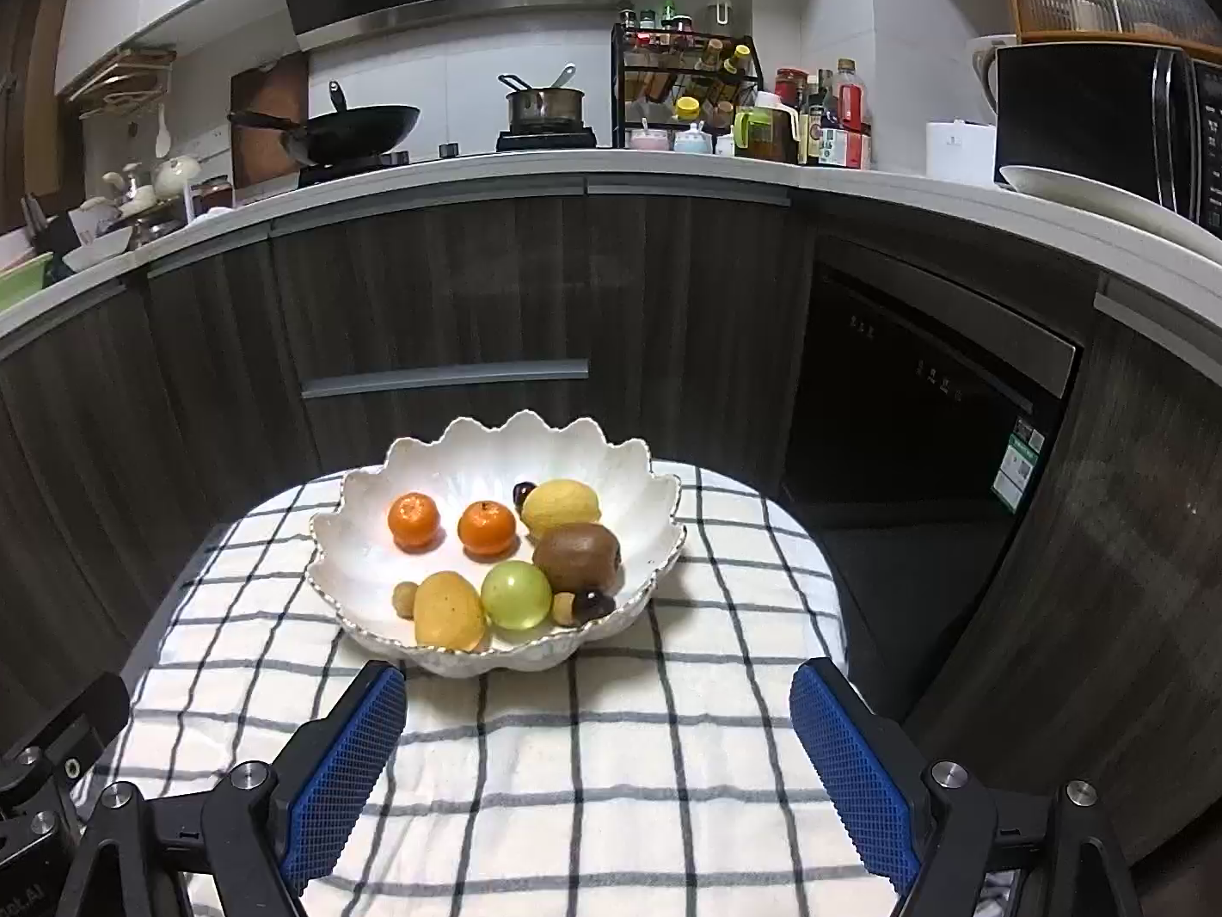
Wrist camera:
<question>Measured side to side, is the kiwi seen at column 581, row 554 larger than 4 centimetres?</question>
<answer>Yes</answer>
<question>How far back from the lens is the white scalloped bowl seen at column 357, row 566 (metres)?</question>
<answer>About 0.393 metres.</answer>
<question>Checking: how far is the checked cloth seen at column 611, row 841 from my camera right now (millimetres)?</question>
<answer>250 millimetres or so.</answer>
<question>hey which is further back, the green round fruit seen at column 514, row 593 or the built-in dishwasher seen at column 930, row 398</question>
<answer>That would be the built-in dishwasher.</answer>
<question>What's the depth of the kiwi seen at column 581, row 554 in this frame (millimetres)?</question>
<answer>About 366 millimetres.</answer>
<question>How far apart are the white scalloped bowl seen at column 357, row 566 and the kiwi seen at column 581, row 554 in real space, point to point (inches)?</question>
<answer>7.2 inches or so.</answer>
